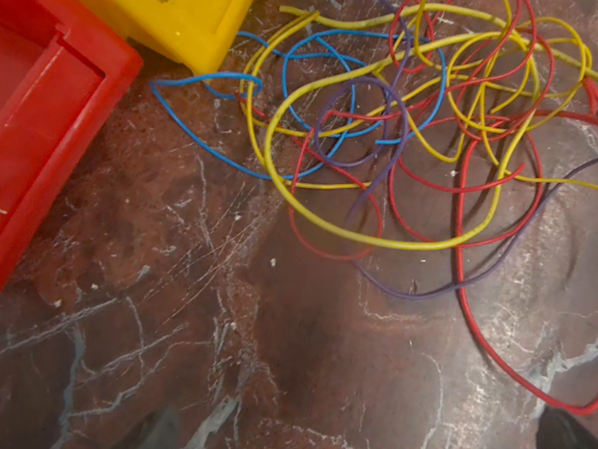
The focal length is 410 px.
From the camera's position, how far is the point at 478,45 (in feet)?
0.677

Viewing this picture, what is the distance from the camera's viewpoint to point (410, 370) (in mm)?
187

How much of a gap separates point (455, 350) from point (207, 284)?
11.7 cm

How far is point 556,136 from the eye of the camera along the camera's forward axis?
19.9 cm

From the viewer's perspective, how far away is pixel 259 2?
0.212m

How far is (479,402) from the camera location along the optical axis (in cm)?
18.4

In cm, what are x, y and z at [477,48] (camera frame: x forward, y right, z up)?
(20.5, 9.6, 8.9)

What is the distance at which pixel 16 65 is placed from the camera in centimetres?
20.7

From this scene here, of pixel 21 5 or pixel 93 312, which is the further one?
pixel 93 312

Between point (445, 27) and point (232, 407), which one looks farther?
point (445, 27)

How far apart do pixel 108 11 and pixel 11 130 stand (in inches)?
2.07

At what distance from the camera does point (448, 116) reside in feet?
0.664

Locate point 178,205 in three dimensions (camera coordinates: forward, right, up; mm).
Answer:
(199, -54, 9)

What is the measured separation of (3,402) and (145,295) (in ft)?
0.214

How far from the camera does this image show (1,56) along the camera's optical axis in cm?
20.7

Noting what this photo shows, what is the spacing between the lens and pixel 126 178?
20.1 cm

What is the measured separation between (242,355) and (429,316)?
0.087 meters

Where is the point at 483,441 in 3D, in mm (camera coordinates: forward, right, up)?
(182, 84, -92)

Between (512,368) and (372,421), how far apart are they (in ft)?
0.227

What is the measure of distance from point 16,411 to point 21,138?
10.5 cm

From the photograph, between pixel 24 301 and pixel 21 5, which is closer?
pixel 21 5
